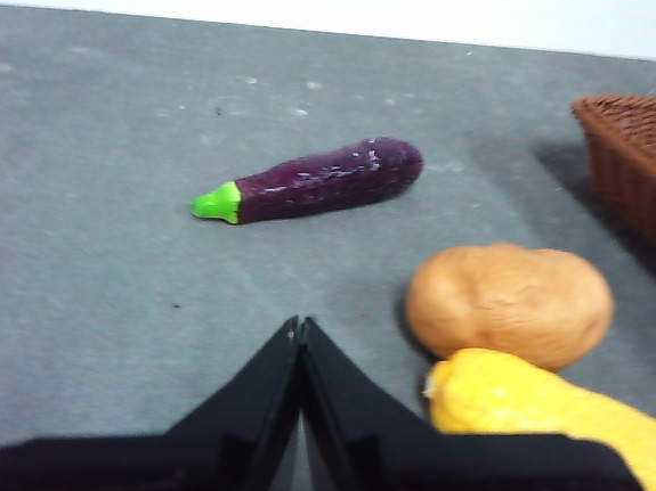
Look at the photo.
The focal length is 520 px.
Input: How far left/right must the TCP travel to sit in line with the basket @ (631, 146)? Reply in plain English.
Output: Best guess: 223 millimeters to the right.
Input: Horizontal alignment with the eggplant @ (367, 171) requires moving which way, left or right? Reply in plain English.
Output: Easy: right.
Input: Quick check: fingertips to the basket, along the approach axis, how far? Reply in plain English.
Output: It's 232 millimeters.
